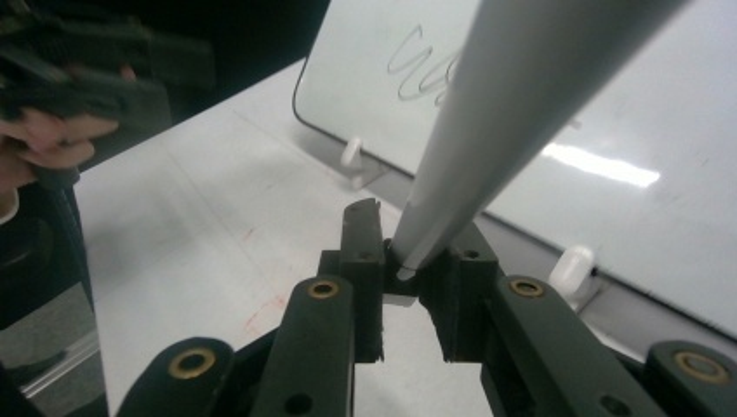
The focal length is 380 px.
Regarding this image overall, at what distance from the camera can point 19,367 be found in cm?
131.6

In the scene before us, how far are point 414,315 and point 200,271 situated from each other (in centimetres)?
16.4

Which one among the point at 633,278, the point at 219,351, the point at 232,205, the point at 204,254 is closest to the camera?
the point at 219,351

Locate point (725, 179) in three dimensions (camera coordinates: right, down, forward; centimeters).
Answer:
(12.8, -1.0, 13.5)

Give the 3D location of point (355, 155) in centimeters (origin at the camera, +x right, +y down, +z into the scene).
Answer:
(-0.9, -3.8, 27.5)

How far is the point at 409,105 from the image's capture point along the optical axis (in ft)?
0.821

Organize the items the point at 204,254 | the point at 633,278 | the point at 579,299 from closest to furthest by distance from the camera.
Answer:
the point at 633,278 < the point at 579,299 < the point at 204,254

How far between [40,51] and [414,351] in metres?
0.268

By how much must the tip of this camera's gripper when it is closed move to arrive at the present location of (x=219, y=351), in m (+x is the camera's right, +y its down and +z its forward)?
(-0.031, 0.015, -0.055)

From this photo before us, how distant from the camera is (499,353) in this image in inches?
2.79

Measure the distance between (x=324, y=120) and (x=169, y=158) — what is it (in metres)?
0.217

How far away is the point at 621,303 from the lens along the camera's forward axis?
17.6cm

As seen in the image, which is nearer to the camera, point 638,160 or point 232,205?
point 638,160

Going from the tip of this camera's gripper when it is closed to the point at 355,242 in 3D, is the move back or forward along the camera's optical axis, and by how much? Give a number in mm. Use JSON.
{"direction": "back", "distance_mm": 28}

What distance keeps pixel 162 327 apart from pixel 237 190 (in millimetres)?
136

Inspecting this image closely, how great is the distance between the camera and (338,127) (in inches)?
11.82

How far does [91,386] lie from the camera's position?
1186 millimetres

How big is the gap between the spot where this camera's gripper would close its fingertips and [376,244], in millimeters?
29

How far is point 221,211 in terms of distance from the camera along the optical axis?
0.324 meters

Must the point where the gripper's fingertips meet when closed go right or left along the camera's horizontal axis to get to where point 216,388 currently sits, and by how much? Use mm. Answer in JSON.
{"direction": "left", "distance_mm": 29}

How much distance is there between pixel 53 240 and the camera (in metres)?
0.341

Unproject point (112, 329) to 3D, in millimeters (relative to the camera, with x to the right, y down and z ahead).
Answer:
(-175, 83, 256)

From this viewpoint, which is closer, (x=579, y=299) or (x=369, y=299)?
(x=369, y=299)

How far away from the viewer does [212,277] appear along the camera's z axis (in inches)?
10.53

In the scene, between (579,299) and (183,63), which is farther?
(183,63)

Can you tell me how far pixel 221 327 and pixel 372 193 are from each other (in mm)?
138

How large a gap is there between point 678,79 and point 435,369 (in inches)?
6.30
